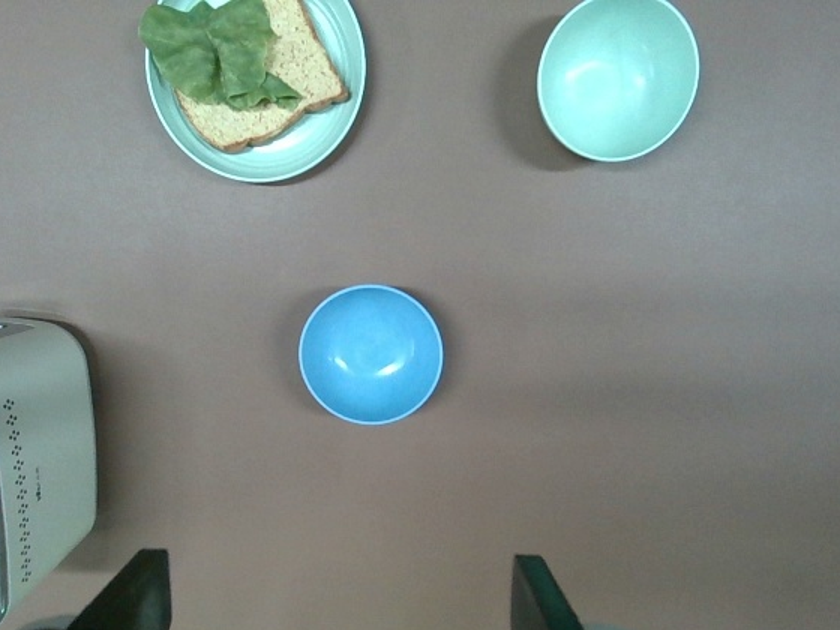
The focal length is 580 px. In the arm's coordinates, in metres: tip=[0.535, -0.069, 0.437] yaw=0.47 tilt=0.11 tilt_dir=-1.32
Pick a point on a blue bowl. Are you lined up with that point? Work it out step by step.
Blue bowl: pixel (371, 348)
Going straight down, the gripper lands at: (378, 345)
Offset right in the image ≈ -0.007 m
Offset up in the image ≈ -0.003 m
Image right, in the arm's axes = (cos(yaw), sin(yaw)) = (cos(0.47), sin(0.47)) = (0.892, 0.453)
Image up, in the arm's axes = (-sin(yaw), cos(yaw)) = (-0.453, 0.892)
Move = offset right · image right + offset up · image up = -0.007 · (0.892, 0.453) + (-0.003) · (-0.453, 0.892) = (-0.005, -0.006) m
Target = tip + move = (0.535, -0.069) + (-0.005, -0.006) = (0.530, -0.075) m
Distance to move = √((-0.005)² + (-0.006)²) = 0.008 m
Lined up (within 0.02 m)? 0.008 < 0.02, so yes
